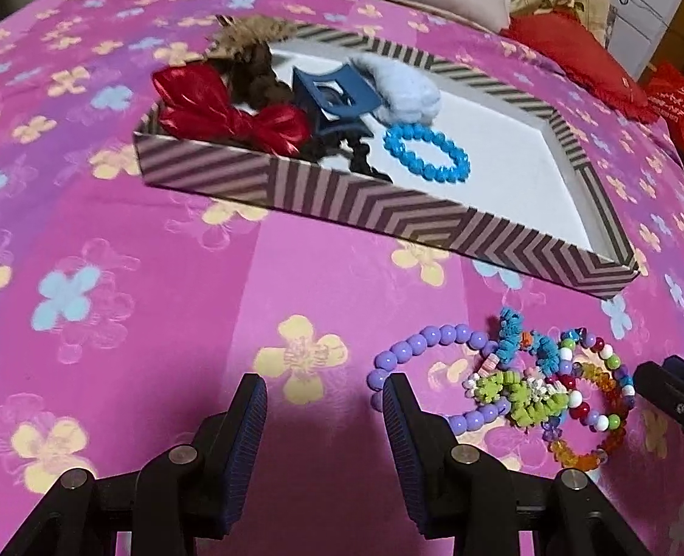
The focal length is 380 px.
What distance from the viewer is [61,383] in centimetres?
12.5

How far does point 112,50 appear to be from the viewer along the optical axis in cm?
29.3

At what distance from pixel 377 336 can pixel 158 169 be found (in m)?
0.146

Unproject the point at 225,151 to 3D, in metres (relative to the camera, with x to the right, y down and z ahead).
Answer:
(-0.056, -0.062, 0.169)

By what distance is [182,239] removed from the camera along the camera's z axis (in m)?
0.181

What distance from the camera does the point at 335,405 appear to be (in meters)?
0.152

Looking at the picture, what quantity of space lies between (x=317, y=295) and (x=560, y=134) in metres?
0.313

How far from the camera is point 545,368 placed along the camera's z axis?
0.576 ft

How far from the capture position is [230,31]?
220 mm

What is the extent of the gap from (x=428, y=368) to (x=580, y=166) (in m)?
0.257

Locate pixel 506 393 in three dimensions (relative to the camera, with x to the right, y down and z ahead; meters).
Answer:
(0.079, 0.055, 0.161)

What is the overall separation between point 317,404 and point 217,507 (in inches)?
3.47

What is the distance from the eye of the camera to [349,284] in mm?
188

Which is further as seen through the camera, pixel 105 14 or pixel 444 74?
pixel 105 14

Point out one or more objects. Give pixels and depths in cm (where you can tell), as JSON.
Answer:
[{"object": "purple bracelet", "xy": [424, 346]}, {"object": "red bow", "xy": [229, 114], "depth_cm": 19.9}, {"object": "navy clip", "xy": [326, 98]}]

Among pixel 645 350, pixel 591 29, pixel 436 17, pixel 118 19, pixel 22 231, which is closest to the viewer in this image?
pixel 22 231

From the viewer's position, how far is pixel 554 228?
0.846 feet

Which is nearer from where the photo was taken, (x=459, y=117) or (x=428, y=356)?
(x=428, y=356)
